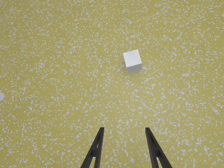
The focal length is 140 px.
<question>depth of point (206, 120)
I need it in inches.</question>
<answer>11.9 inches, roughly.</answer>
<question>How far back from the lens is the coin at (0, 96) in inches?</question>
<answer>That's 15.5 inches.</answer>
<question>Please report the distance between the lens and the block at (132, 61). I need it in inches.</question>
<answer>About 12.7 inches.</answer>
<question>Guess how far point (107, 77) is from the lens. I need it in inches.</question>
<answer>The camera is 14.4 inches from point (107, 77).</answer>
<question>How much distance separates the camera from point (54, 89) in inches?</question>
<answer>14.9 inches, roughly.</answer>
